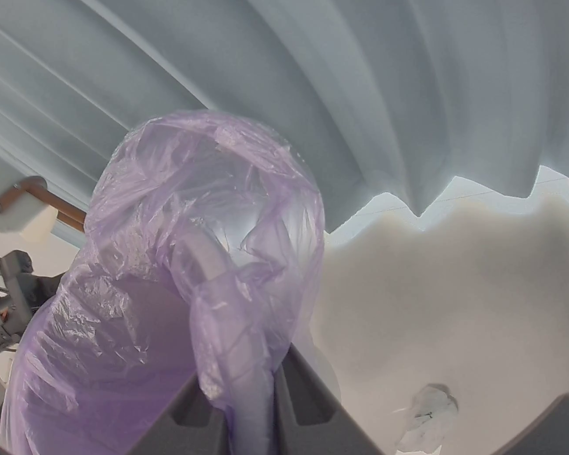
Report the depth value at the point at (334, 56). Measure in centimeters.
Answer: It's about 25.7 cm away.
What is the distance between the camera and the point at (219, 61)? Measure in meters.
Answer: That's 0.269 m.
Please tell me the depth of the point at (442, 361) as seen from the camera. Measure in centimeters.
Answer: Maybe 32.5 cm.
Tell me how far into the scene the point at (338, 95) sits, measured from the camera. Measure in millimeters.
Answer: 336 mm from the camera.
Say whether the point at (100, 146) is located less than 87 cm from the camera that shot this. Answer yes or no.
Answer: Yes.
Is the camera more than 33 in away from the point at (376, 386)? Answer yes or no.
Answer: No.
